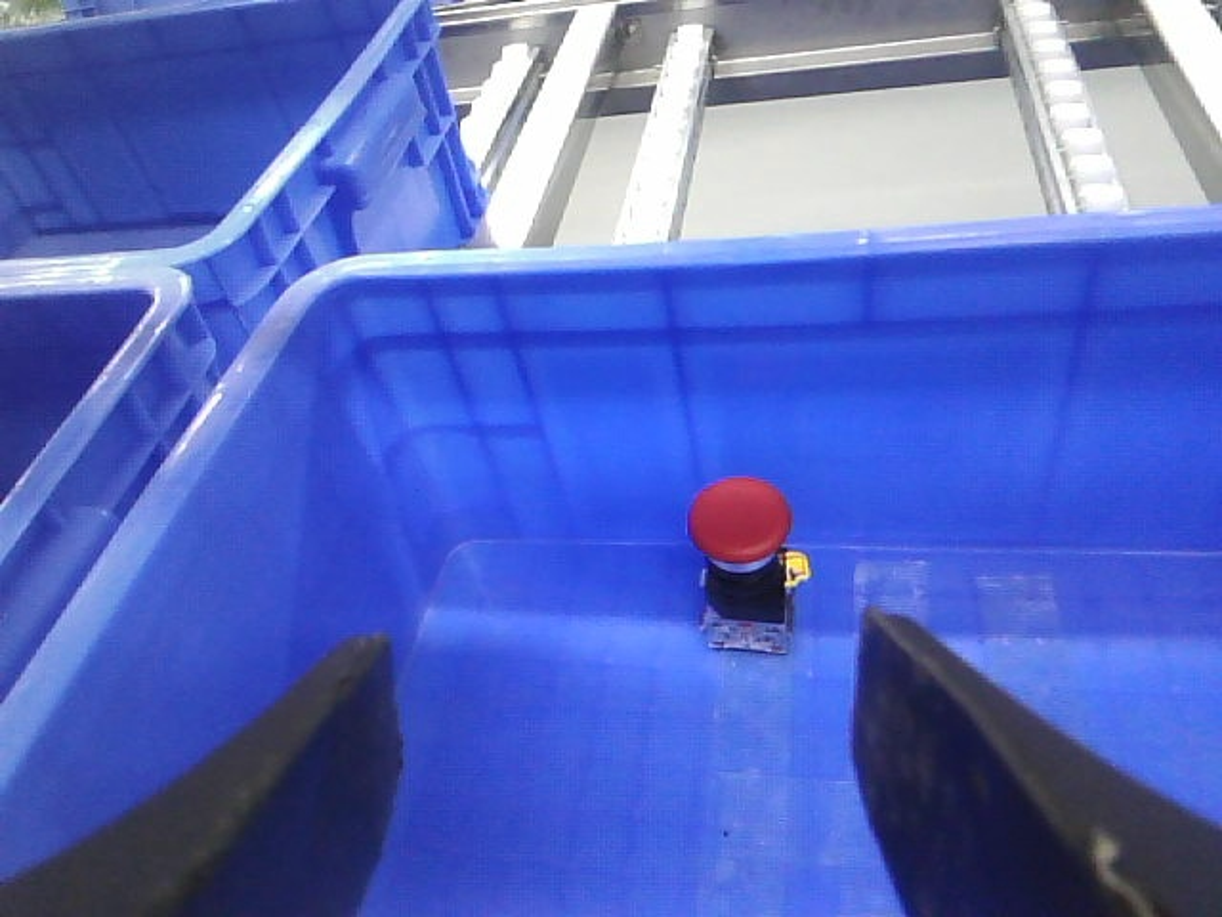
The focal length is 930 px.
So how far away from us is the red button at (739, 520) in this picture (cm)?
About 33.6 cm
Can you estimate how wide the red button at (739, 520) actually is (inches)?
About 1.4 in
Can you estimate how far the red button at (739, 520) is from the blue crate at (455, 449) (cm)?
About 13.4 cm
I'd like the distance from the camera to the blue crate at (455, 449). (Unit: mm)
About 403 mm
